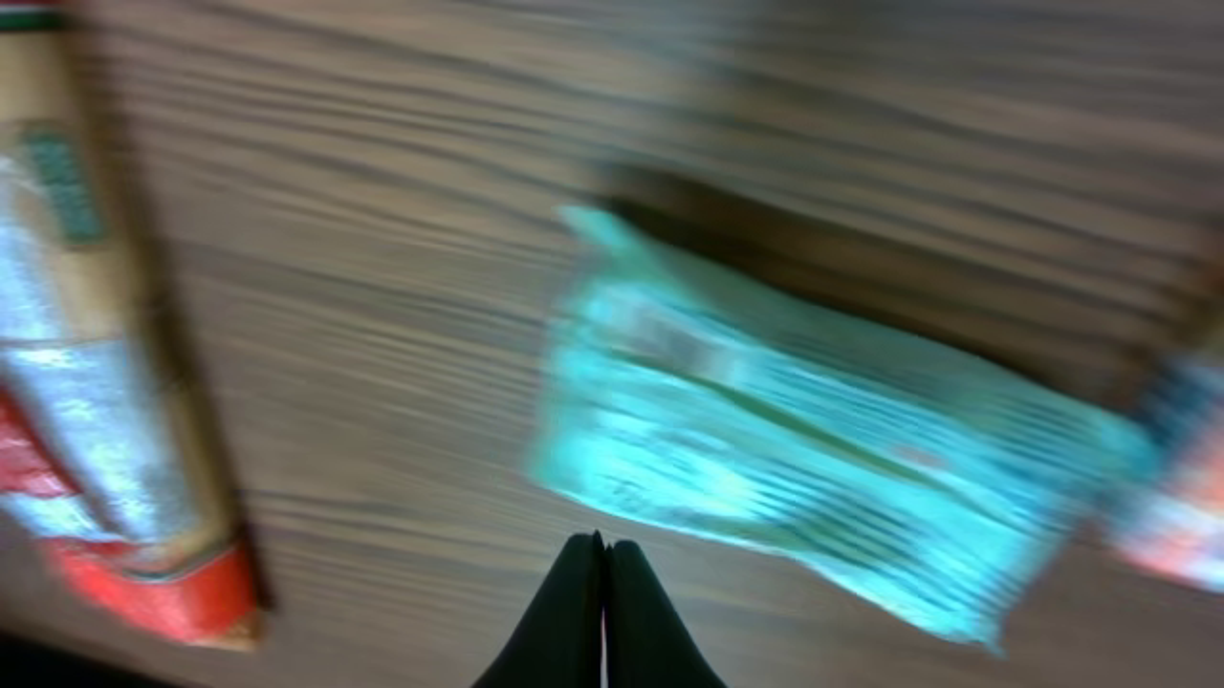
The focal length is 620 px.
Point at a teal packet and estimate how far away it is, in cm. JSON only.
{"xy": [775, 429], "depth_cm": 14.9}
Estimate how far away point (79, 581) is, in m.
0.246
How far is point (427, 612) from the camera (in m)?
0.253
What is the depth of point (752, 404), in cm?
14.7
